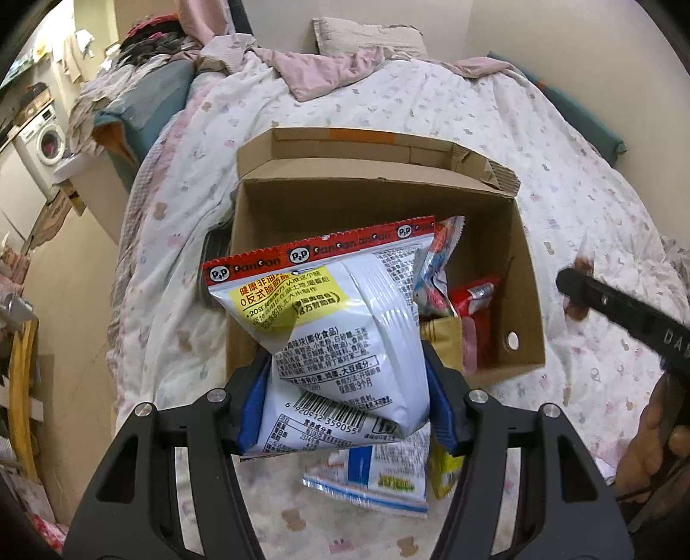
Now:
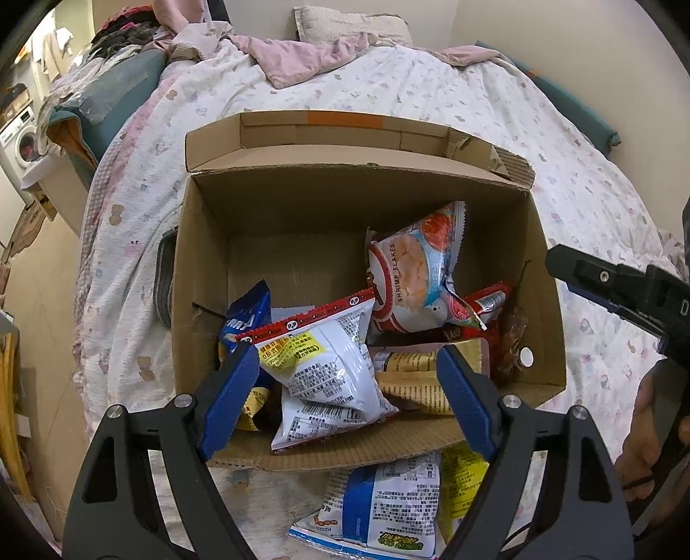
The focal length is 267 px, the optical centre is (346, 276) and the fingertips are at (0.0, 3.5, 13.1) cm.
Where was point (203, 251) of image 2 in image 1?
[249, 245]
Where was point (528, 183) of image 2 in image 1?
[513, 191]
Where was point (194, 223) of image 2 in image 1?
[244, 222]
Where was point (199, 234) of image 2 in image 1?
[247, 231]
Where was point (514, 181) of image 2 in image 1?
[502, 190]
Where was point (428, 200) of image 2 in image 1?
[427, 206]
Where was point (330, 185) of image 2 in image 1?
[348, 194]
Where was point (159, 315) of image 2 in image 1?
[201, 296]
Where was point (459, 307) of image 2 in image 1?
[439, 299]
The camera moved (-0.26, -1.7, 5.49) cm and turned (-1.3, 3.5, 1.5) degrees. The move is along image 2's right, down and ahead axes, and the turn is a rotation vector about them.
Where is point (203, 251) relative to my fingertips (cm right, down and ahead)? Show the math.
Match in image 1: (249, 245)
Lens distortion: too large to triangulate
Depth by eye: about 17.0 cm
Right of the camera: about -10.2 cm
Down from the camera: about -1.8 cm
Offset = (right, down, depth) - fingertips = (-10.2, -1.8, 17.0) - (0.0, 3.5, 13.1) = (-10.2, -5.3, 3.9) cm
Would the fingertips close on that exact spot? no
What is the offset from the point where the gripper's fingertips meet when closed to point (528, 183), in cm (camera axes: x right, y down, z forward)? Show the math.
Match in image 1: (513, 191)
Lens distortion: too large to triangulate
Depth by eye: about 19.8 cm
Right of the camera: about 17.2 cm
Down from the camera: about -8.8 cm
Offset = (right, down, depth) - fingertips = (17.2, -8.8, 19.8) - (0.0, 3.5, 13.1) = (17.2, -12.3, 6.7) cm
Would the fingertips close on that exact spot? no
